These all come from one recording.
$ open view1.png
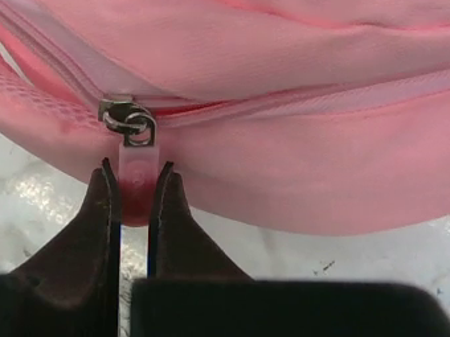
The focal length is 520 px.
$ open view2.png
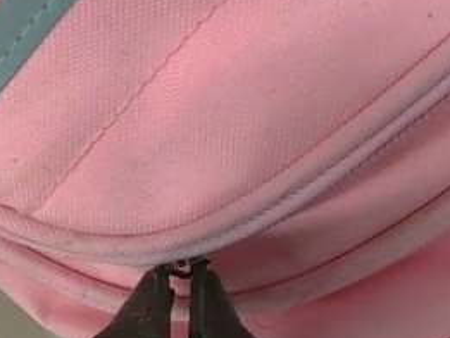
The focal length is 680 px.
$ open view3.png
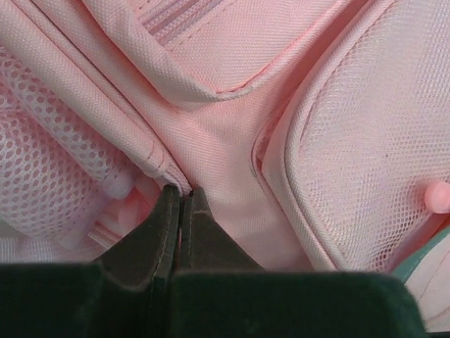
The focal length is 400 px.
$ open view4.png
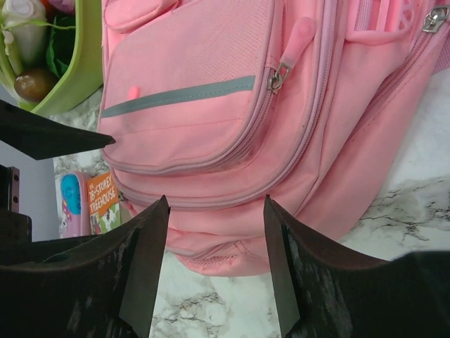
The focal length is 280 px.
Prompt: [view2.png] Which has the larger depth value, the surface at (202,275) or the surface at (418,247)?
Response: The surface at (418,247)

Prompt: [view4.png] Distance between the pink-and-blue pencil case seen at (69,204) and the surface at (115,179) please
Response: 278 mm

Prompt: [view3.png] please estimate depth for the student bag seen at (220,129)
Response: 141 mm

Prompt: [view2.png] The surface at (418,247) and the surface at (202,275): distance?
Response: 62 mm

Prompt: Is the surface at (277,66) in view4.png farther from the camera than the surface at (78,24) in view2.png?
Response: Yes

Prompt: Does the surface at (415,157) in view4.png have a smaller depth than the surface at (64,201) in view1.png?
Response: Yes

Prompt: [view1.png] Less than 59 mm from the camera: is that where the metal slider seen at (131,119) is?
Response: No

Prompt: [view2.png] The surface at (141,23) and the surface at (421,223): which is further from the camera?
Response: The surface at (421,223)

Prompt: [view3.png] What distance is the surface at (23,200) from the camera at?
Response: 138 mm

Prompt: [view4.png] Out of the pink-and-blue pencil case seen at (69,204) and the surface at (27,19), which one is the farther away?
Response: The pink-and-blue pencil case seen at (69,204)

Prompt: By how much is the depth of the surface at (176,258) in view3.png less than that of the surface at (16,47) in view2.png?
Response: 50 mm

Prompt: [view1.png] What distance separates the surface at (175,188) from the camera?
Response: 129 mm

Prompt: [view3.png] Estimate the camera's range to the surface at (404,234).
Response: 180 mm

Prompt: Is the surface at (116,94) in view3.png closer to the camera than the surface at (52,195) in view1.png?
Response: Yes

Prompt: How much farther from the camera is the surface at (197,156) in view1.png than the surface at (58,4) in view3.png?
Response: 32 mm

